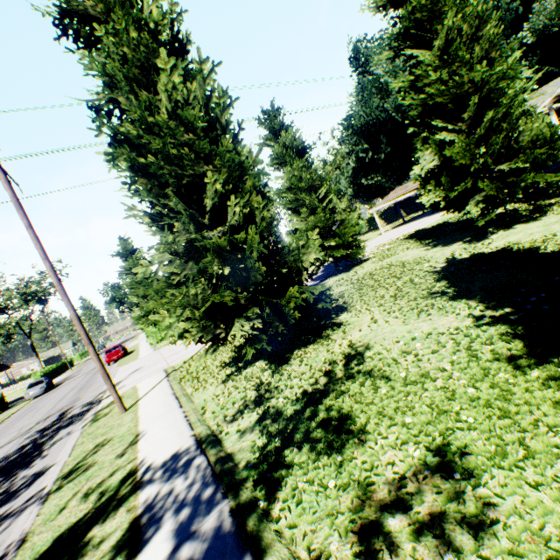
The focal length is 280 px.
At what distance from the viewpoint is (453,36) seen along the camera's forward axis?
32.5 feet

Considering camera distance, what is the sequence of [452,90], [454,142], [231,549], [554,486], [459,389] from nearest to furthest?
1. [554,486]
2. [231,549]
3. [459,389]
4. [452,90]
5. [454,142]

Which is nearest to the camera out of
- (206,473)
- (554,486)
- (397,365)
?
(554,486)

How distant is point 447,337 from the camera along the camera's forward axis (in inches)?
213

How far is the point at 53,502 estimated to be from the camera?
18.7 feet

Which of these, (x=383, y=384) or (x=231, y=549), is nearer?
(x=231, y=549)

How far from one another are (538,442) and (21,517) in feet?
30.5

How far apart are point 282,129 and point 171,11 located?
1205cm

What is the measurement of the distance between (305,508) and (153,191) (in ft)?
23.0

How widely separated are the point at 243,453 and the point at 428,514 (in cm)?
297

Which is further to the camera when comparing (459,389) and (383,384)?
(383,384)

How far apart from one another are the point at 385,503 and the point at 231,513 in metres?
1.90

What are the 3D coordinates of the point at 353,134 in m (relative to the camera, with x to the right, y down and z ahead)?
(12.33, -24.29, 46.69)

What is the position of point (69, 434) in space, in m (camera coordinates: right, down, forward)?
(-7.80, 5.73, 10.38)

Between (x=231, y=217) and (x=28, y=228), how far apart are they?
7205 millimetres

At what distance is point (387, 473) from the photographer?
3.16 metres

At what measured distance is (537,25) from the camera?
102ft

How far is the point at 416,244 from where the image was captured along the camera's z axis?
1719 centimetres

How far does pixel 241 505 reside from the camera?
3504 millimetres

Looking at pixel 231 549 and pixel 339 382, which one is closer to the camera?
pixel 231 549

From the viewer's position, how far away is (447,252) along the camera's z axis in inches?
472

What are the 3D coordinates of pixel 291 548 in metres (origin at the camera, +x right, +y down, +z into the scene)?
(0.12, 2.69, 2.81)

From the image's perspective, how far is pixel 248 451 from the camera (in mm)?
4609
